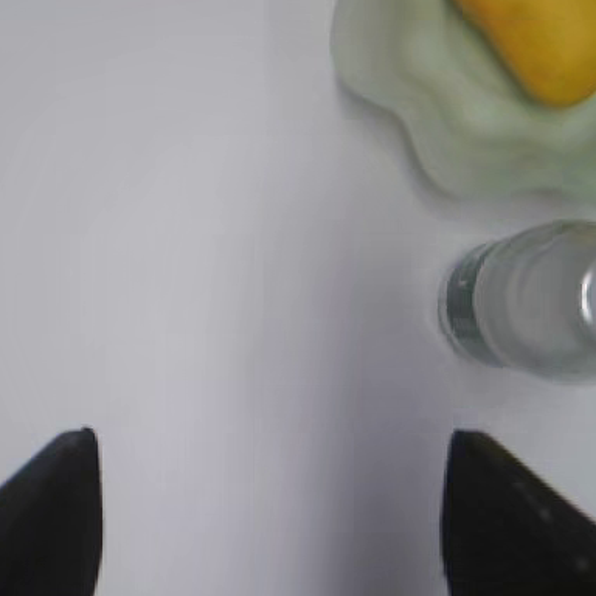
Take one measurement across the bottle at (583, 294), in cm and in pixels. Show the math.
True span ≈ 5.3 cm
Edges: (583, 221), (583, 379)
Span in pixels = 379 - 221 = 158 px
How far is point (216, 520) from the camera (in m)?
0.366
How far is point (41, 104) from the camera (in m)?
0.382
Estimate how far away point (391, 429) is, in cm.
36.4
